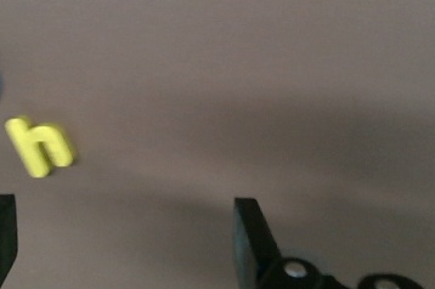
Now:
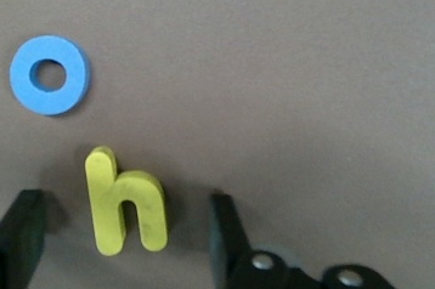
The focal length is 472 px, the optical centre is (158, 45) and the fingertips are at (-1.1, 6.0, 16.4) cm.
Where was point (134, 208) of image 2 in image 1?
[46, 145]
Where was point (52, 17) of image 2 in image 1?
out of view
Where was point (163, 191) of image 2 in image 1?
[64, 131]
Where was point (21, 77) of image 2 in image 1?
out of view
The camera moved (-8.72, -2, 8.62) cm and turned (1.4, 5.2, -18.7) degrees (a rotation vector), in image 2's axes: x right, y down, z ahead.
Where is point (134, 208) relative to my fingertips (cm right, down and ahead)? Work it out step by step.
Match in image 1: (46, 145)
Lens distortion: small
Corrected for the turn = (46, 145) rotated by (-1.4, -5.2, 18.7) degrees = (-30, 110)
Disparity in x = -30 - 134 = -164 px
Pixels from centre = -30 - 158 = -188 px
Depth = (focal length * move right - pixels from centre * move ahead) / disparity = (472 * (-8.72) - (-188) * 8.62) / (-164) = (-4115.84 - (-1620.56)) / (-164) = -2495.28 / (-164) = 15.2 cm
Right of the camera = (x - centre x) * depth / focal length = (134 - 158) * 15.2 / 472 = -0.8 cm
Down from the camera = (y - centre y) * depth / focal length = (208 - 45) * 15.2 / 472 = 5.2 cm
From the fingertips = (right, down, depth) - fingertips = (-0.8, 5.2, 15.2) - (-1.1, 6.0, 16.4) = (0.3, -0.8, -1.2) cm
Between the fingers? yes
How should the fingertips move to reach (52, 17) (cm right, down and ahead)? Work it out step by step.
Match in image 1: out of view, so can't triangulate
Depth by eye ~ 15.6 cm
Right of the camera = (x - centre x) * depth / focal length = (52 - 158) * 15.6 / 472 = -3.5 cm
Down from the camera = (y - centre y) * depth / focal length = (17 - 45) * 15.6 / 472 = -0.9 cm
From the fingertips = (right, down, depth) - fingertips = (-3.5, -0.9, 15.6) - (-1.1, 6.0, 16.4) = (-2.4, -6.9, -0.8) cm
Between the fingers? no
